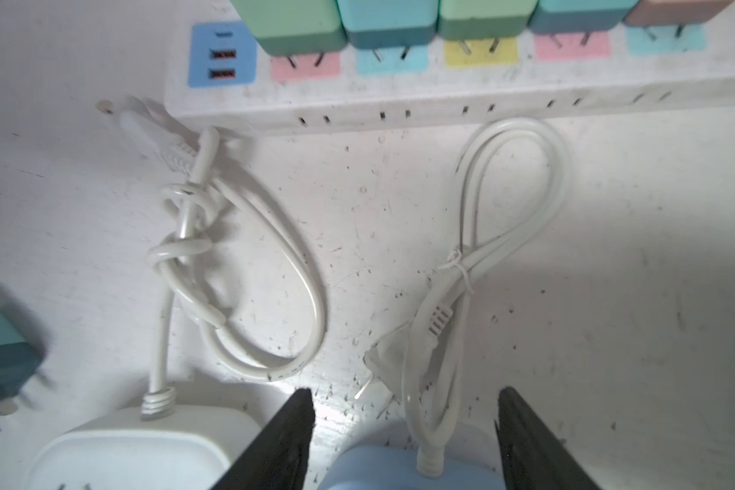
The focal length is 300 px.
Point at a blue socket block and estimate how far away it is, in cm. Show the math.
Position in the image: (224, 46)
Opposite edges: (190, 56), (257, 53)
Span in pixels = √((257 − 190)² + (56 − 53)²) = 67 px
Real span ≈ 3.5 cm
Depth = focal length × real span ÷ span in pixels = 300 × 3.5 ÷ 67 = 15.7 cm
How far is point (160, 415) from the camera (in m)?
0.133
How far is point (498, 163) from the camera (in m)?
0.160
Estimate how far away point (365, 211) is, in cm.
16.1
